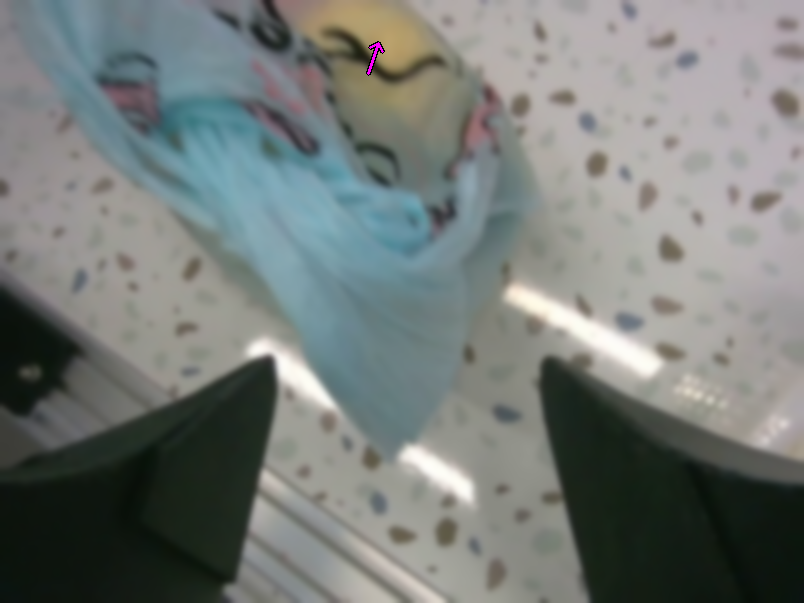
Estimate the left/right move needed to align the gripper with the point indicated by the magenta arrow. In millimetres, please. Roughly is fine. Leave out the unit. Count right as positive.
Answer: -15
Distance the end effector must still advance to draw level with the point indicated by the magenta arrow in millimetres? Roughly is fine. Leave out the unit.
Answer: 170
